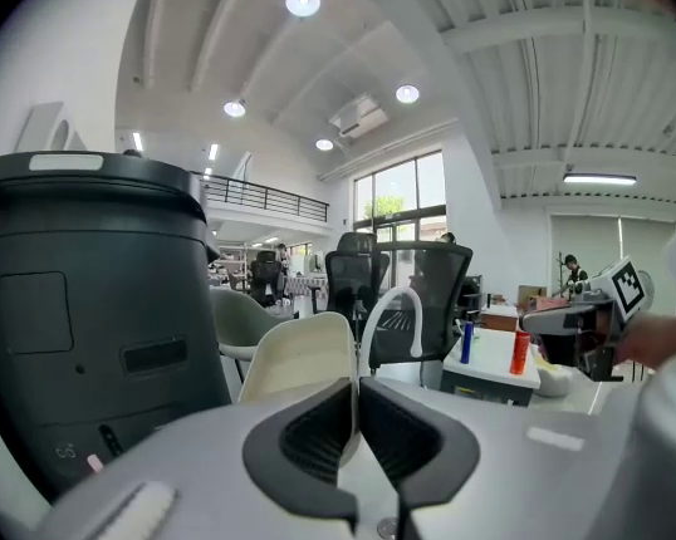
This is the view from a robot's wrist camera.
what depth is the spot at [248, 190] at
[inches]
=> Estimated at 208.1in.
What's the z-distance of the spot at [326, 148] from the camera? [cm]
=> Maybe 572.3cm.
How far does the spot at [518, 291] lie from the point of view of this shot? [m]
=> Somewhere near 3.058m.
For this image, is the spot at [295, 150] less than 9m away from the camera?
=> Yep.
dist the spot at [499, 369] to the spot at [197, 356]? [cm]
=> About 99.6cm apart.
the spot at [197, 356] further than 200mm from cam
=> Yep.
